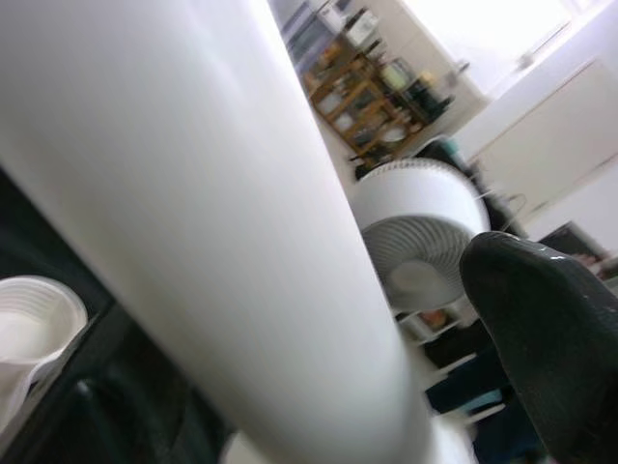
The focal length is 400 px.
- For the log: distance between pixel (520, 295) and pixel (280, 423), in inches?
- roughly 2.0 inches
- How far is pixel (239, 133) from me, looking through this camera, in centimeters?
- roughly 6.4 centimeters
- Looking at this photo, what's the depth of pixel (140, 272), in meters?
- roughly 0.068 meters
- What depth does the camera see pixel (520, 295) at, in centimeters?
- roughly 7.6 centimeters
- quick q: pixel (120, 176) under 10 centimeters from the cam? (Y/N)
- Y
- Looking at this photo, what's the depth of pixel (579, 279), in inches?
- roughly 2.7 inches
